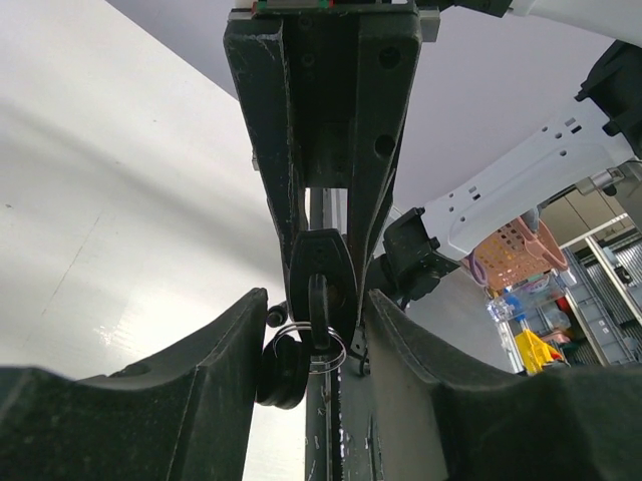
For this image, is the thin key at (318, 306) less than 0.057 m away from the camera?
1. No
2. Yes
1

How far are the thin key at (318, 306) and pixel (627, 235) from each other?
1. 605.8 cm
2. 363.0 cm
2

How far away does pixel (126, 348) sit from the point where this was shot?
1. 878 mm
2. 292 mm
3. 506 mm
2

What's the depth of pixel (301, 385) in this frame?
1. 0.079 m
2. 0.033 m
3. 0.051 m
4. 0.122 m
4

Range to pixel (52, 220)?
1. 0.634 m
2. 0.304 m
2

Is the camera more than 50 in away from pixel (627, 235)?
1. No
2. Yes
2

